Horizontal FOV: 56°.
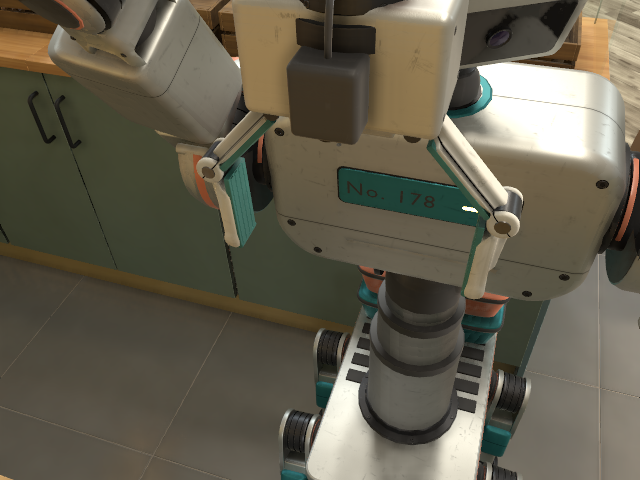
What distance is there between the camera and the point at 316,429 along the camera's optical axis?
1214 mm

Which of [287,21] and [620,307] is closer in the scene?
[287,21]

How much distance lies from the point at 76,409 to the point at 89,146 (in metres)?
0.800

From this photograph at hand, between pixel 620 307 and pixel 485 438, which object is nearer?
pixel 485 438

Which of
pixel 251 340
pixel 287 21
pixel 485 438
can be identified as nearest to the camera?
pixel 287 21

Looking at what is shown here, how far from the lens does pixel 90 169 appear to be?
1.740 m

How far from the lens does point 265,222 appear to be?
1.656 m

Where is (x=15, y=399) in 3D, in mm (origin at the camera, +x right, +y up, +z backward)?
(-946, -495, -1856)

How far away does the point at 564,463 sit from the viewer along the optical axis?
165.9cm

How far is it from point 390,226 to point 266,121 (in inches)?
17.45

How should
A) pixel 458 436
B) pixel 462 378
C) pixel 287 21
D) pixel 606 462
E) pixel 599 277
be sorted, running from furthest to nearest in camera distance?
pixel 599 277
pixel 606 462
pixel 462 378
pixel 458 436
pixel 287 21

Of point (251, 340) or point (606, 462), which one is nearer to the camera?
point (606, 462)

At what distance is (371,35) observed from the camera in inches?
9.79

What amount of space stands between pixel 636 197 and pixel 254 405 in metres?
1.391

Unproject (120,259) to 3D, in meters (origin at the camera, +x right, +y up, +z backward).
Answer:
(-0.669, -0.065, -2.005)

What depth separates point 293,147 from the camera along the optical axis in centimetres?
69.8

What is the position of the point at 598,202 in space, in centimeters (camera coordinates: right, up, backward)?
(28.9, 3.9, -62.0)

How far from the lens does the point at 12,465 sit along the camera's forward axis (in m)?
1.702

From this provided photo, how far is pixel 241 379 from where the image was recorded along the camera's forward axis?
6.185 feet

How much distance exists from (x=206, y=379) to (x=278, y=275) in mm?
418

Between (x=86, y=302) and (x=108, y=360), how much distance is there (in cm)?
28.8

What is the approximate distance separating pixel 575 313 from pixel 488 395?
916 mm

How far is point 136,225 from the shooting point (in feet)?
6.073
